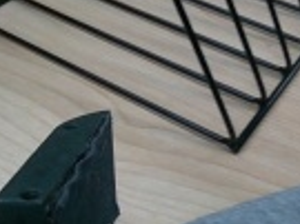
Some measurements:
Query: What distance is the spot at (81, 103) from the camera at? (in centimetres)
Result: Approx. 26.2 cm
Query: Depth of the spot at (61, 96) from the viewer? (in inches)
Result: Approx. 10.5 in
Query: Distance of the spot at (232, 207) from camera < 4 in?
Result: No
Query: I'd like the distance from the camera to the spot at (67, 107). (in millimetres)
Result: Approx. 261 mm
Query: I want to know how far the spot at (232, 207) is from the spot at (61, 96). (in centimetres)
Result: Approx. 11.4 cm
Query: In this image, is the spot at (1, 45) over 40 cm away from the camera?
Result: No
